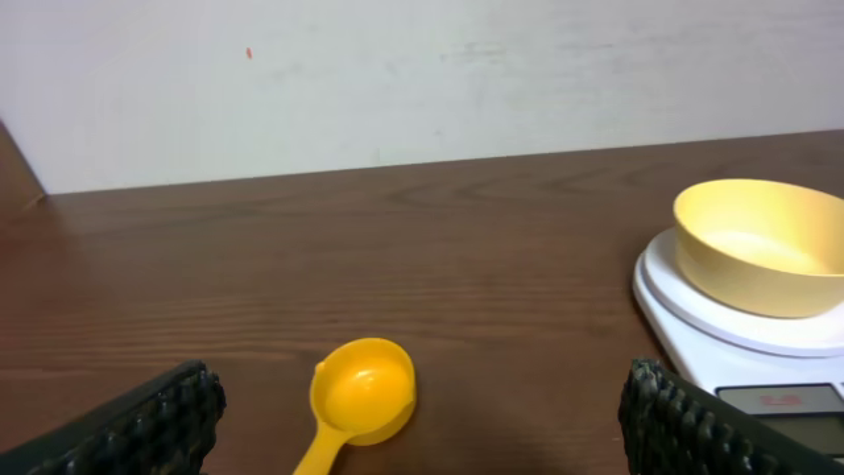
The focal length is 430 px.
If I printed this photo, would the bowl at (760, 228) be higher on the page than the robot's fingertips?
Yes.

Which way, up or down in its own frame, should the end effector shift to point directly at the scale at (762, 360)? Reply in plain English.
For pointing at the scale at (762, 360), the required vertical shift in the end effector's frame is down.

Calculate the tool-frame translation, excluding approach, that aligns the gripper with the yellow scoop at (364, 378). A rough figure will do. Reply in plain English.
Move 4 cm to the left and 14 cm down.

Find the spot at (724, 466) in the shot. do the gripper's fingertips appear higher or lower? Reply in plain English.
In the shot, the gripper's fingertips appear higher than the spot at (724, 466).

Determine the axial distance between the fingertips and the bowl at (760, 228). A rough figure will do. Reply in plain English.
Approx. 22 cm.

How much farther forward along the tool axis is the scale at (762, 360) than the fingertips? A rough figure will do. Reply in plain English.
Looks like 13 cm.

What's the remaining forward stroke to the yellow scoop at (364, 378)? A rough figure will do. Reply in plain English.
Around 15 cm to go.

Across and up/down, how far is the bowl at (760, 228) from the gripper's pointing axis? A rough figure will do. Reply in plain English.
The sideways and vertical offset from the gripper's axis to the bowl at (760, 228) is 25 cm to the right and 6 cm down.

